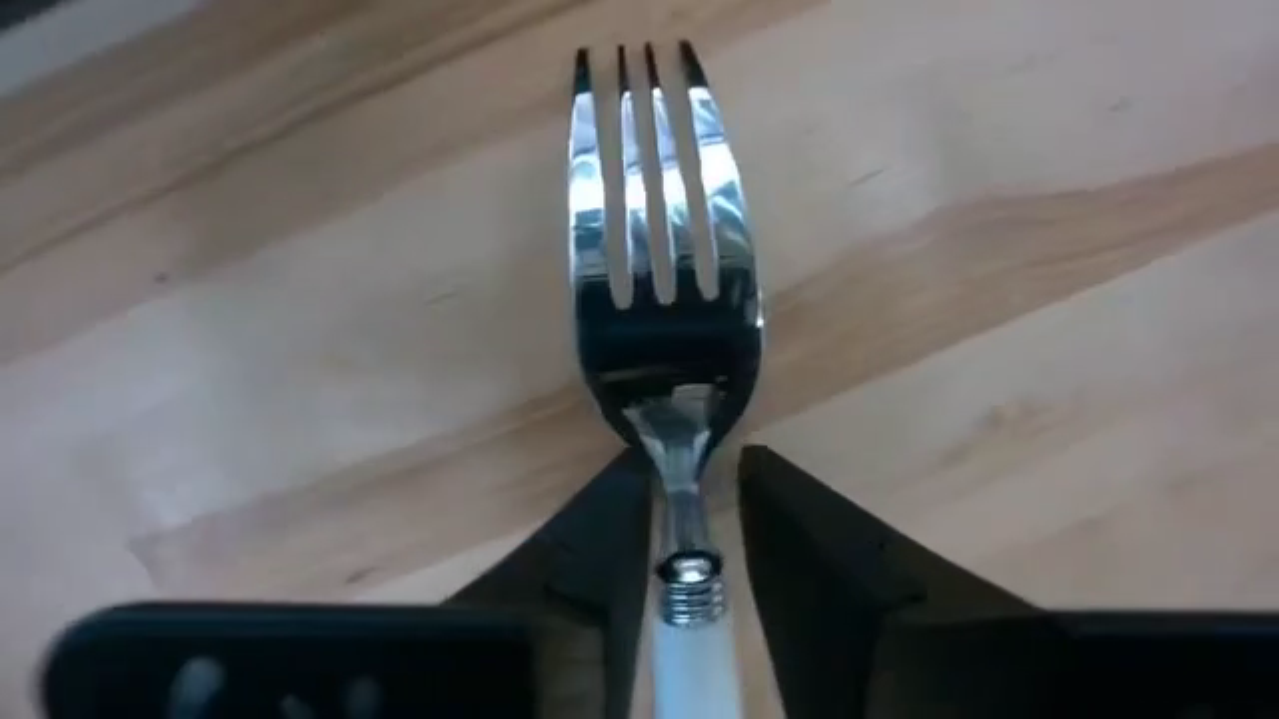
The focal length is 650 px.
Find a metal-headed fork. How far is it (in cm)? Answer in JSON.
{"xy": [668, 350], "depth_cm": 8.5}
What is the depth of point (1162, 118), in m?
0.093
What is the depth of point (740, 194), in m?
0.083
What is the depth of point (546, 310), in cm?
9.1
